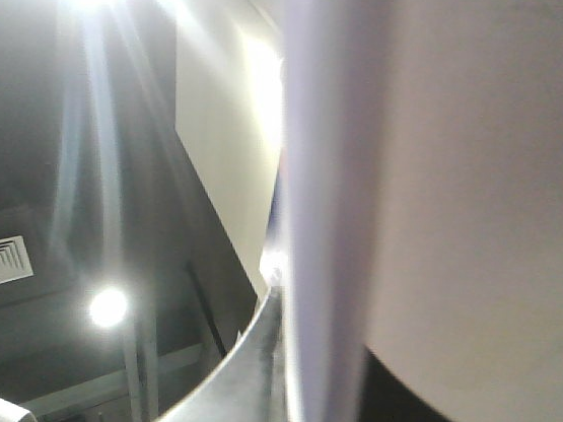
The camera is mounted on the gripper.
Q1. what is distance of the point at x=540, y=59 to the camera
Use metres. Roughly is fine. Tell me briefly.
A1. 0.28 meters, roughly.

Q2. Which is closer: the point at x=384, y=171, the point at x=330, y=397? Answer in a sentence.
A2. The point at x=330, y=397 is nearer the lens.

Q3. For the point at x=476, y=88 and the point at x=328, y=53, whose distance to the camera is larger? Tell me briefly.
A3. Looks like the point at x=476, y=88.

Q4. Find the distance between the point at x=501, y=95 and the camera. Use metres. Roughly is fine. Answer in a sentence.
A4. The point at x=501, y=95 sits about 0.30 meters away.

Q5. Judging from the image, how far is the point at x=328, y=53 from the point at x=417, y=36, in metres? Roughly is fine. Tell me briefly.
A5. Estimated: 0.29 meters.

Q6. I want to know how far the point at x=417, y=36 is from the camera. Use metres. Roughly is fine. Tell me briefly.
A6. 0.34 meters or so.

